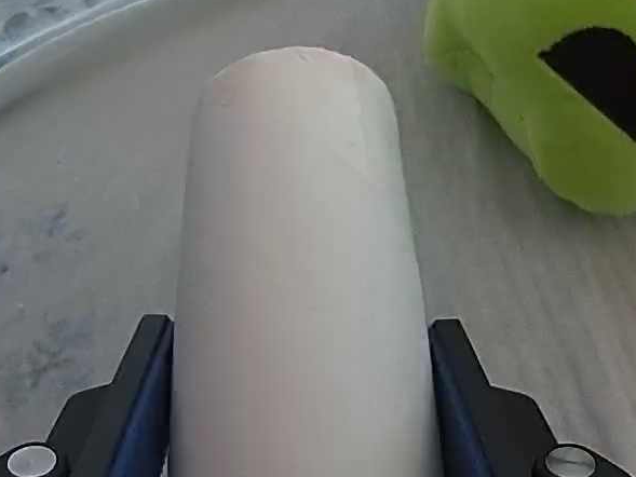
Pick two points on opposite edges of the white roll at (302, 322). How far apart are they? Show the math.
Actual span ≈ 4.2 cm
Endpoints: (175, 322), (424, 322)
Span in the image = 424 − 175 = 249 px
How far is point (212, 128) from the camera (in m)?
0.131
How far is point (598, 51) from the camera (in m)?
0.189
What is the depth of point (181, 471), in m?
0.093
